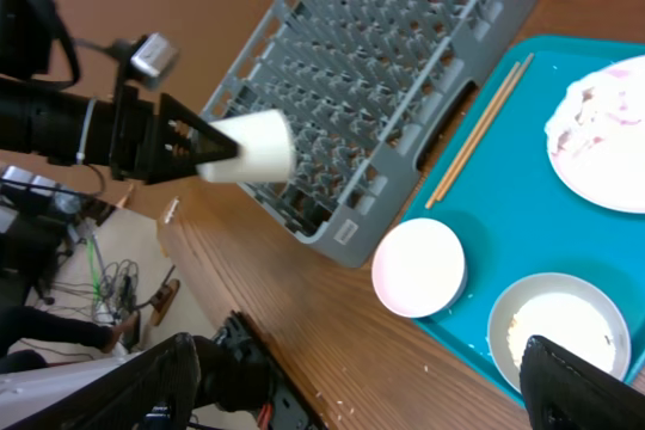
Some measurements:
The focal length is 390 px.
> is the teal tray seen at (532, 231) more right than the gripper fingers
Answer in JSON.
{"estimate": true}
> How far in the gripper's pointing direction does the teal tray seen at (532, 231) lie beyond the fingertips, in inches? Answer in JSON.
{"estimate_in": 12.9}
